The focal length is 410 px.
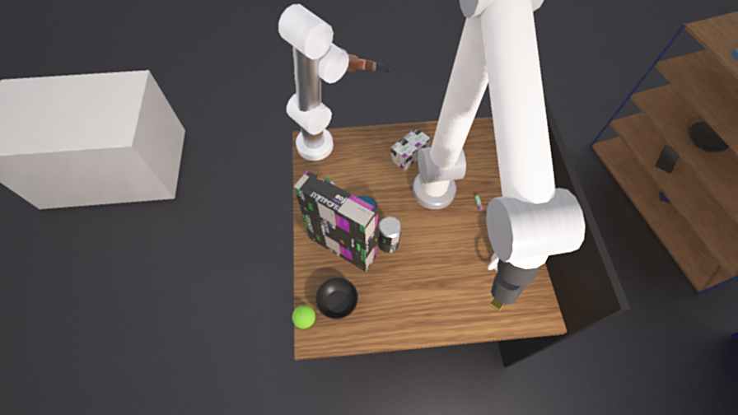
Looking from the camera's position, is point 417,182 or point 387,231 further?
point 417,182

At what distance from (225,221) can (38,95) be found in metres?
0.959

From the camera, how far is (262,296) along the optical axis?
182.7 cm

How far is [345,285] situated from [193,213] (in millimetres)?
1163

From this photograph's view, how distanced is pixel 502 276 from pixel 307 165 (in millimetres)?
837

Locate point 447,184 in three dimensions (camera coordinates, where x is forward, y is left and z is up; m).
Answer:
(1.279, -0.244, 0.073)

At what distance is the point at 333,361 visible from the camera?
66.80 inches

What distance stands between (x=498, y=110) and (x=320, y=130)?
2.463 ft

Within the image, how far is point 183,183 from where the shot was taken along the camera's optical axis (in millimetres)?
2111

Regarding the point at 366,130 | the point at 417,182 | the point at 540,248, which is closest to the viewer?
the point at 540,248

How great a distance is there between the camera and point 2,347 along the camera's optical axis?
172.2 centimetres

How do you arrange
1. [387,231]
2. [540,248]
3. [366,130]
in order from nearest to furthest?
1. [540,248]
2. [387,231]
3. [366,130]

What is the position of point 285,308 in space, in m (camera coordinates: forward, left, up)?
(1.803, 0.365, -0.440)

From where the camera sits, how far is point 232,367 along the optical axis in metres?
1.685

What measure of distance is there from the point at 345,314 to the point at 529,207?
673 millimetres

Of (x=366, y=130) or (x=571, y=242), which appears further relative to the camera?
(x=366, y=130)

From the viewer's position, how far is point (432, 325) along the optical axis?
1.159 m

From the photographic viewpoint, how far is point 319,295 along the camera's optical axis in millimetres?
1179

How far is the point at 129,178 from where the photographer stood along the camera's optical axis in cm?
187.9

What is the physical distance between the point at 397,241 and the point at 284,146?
4.026 ft

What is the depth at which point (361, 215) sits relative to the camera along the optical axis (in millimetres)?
978

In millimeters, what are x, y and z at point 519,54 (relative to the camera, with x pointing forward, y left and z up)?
(649, -236, 240)

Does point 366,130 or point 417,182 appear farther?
point 366,130
